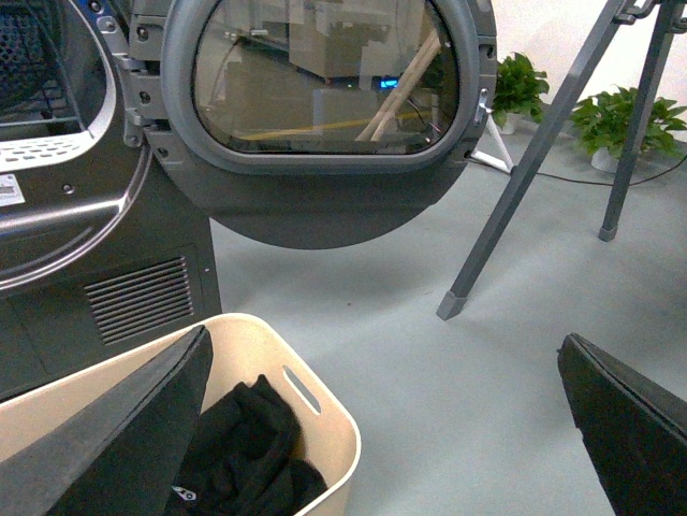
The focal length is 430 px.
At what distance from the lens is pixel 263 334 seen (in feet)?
1.80

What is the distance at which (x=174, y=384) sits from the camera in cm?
8.0

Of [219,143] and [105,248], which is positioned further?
[105,248]

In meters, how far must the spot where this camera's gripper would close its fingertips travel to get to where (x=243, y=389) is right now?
0.49

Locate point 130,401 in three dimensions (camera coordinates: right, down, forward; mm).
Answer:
(-36, 23, 72)

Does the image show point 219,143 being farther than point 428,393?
No

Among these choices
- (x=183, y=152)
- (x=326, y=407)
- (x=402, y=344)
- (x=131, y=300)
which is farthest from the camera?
(x=402, y=344)

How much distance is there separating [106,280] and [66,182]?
16.2cm

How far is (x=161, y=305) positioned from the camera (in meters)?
0.71

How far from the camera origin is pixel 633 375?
8.3cm

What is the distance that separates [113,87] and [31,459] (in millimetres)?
562

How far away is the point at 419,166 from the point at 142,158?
0.38 metres

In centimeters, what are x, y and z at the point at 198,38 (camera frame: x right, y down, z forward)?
(-15.5, -24.1, 45.5)

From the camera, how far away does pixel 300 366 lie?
485 millimetres

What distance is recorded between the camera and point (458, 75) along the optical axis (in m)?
0.55

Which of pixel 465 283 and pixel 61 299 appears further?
pixel 465 283

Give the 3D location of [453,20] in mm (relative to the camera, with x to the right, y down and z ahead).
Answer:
(133, -291, 510)

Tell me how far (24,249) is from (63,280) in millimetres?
67

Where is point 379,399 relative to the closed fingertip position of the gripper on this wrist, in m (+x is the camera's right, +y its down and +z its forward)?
(0.052, 0.212, 0.628)

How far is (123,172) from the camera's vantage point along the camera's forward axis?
580 millimetres

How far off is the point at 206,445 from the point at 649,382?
1.672 feet

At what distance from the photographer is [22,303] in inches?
23.60

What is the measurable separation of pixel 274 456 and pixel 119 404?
1.528 ft

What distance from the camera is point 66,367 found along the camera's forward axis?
68.0 cm

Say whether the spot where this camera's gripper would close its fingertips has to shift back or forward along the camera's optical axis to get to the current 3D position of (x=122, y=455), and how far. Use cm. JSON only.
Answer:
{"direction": "back", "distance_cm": 3.5}

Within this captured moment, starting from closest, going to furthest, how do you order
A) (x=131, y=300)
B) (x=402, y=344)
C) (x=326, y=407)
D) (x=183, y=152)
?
(x=326, y=407) < (x=183, y=152) < (x=131, y=300) < (x=402, y=344)

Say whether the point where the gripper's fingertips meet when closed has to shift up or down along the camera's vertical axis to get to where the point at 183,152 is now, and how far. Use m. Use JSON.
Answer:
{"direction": "up", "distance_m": 0.159}
